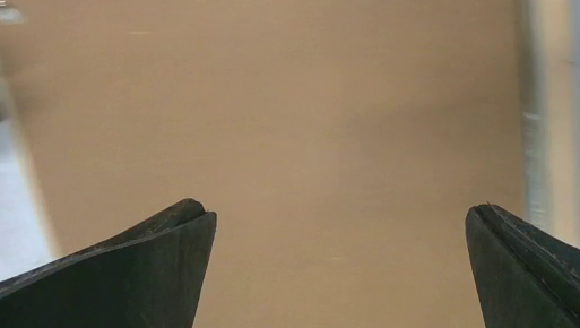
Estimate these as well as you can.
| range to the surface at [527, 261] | 98 millimeters. |
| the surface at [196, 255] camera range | 141 millimeters. |
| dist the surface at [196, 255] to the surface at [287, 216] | 164 millimeters. |
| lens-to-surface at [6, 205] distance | 386 millimeters. |
